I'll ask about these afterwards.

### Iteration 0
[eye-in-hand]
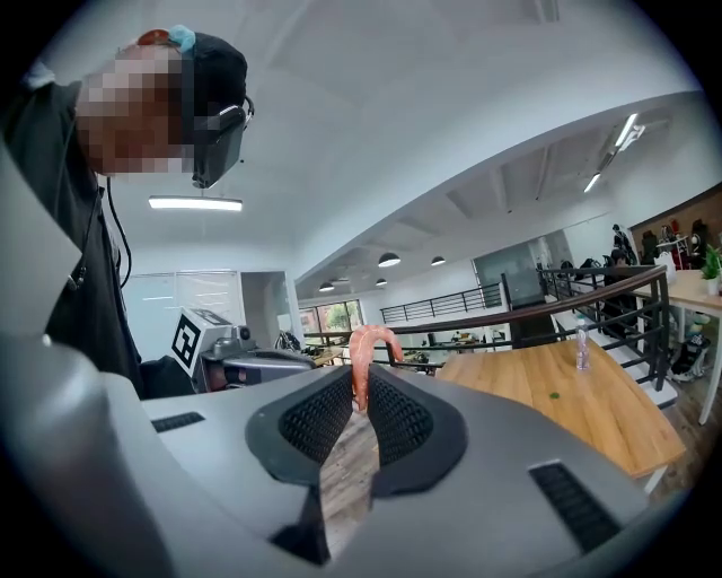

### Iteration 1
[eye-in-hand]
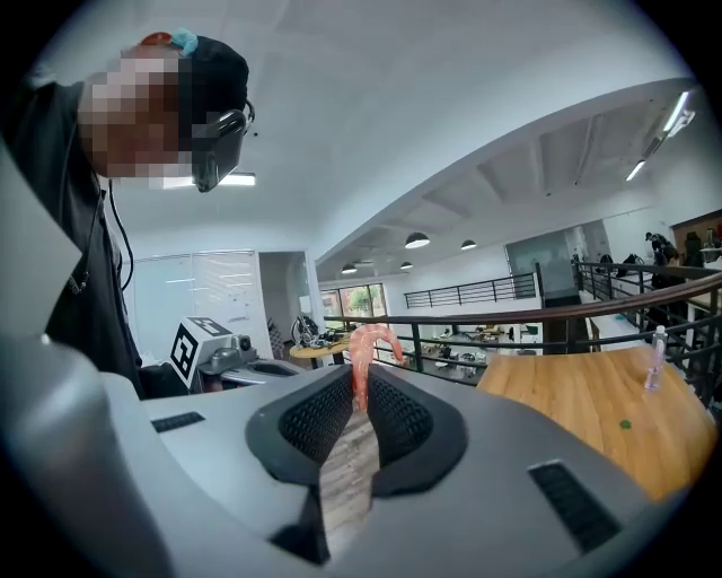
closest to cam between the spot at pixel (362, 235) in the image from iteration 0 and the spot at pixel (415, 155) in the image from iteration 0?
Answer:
the spot at pixel (415, 155) in the image from iteration 0
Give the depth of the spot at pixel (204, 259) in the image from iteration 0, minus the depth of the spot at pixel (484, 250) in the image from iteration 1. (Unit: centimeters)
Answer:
-244 cm

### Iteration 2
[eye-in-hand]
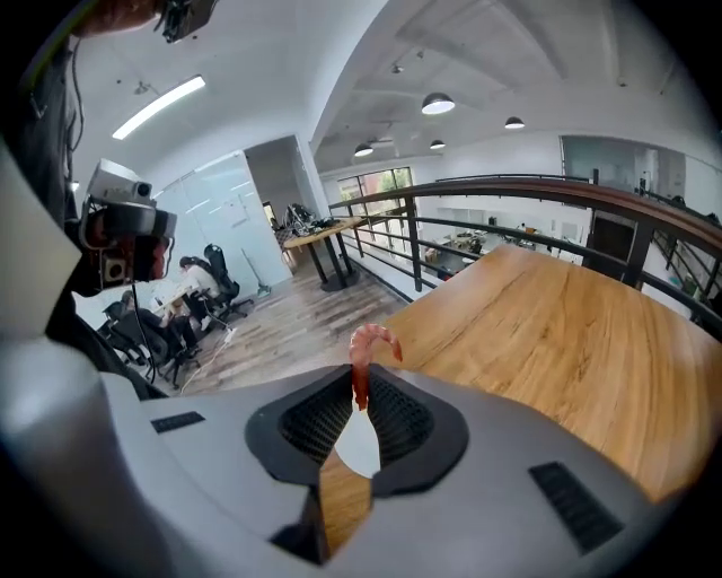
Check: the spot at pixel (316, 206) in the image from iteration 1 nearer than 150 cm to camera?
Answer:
no
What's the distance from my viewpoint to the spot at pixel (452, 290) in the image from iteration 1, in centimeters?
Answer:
536 cm
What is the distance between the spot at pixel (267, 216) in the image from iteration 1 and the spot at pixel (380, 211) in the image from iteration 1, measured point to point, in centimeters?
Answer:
190 cm
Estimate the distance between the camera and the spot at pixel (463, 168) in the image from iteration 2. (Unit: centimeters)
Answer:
410 cm
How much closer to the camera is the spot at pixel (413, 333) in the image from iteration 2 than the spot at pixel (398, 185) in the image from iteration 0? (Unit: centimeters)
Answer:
95 cm
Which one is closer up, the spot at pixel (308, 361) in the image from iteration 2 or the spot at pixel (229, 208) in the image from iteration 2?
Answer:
the spot at pixel (308, 361) in the image from iteration 2
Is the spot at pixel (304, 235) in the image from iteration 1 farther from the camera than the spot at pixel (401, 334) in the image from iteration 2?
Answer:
yes
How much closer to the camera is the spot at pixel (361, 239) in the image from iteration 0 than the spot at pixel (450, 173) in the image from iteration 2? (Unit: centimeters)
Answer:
278 cm
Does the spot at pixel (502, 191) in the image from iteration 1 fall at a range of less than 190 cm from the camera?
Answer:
no
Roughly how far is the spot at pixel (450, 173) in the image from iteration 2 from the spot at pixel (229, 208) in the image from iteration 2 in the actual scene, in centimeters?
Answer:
602 cm
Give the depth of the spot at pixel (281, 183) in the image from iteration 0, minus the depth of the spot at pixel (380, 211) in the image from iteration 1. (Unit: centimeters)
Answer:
70 cm
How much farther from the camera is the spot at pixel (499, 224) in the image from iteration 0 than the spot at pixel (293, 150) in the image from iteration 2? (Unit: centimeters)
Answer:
185 cm
